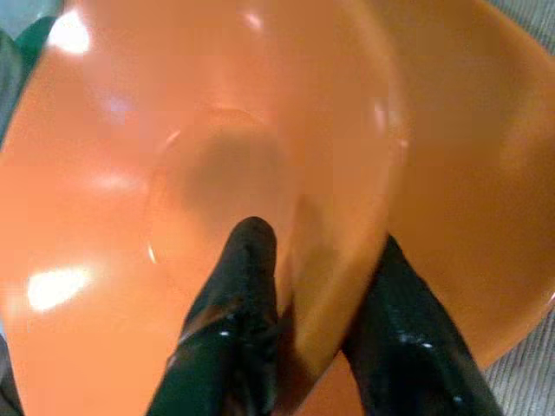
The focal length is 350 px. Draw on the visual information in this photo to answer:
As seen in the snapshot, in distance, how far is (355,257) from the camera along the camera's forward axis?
0.066 m

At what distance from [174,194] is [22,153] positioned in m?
0.080

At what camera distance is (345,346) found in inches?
2.66

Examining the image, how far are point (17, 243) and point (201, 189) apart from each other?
96 mm

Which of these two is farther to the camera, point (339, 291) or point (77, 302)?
point (77, 302)

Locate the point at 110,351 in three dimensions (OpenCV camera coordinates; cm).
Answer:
(-7.5, 6.6, 15.6)

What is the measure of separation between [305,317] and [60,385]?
14.3 centimetres

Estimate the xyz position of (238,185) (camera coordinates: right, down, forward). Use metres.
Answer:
(-0.016, -0.008, 0.142)

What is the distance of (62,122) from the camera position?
0.171 metres

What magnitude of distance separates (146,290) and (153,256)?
0.016 meters

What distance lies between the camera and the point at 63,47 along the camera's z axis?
165mm

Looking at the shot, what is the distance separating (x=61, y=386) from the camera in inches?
5.97

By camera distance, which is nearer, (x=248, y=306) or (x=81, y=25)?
(x=248, y=306)

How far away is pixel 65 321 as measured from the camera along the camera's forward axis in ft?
0.532

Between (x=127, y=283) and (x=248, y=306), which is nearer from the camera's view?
(x=248, y=306)

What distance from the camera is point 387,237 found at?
0.068 m

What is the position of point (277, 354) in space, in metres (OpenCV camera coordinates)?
(0.000, 0.028, 0.064)

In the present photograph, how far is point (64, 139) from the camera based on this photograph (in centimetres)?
17.2

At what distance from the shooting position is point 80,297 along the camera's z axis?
166mm

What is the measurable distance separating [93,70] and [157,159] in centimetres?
5.1

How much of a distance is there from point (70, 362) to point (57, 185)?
0.083 metres
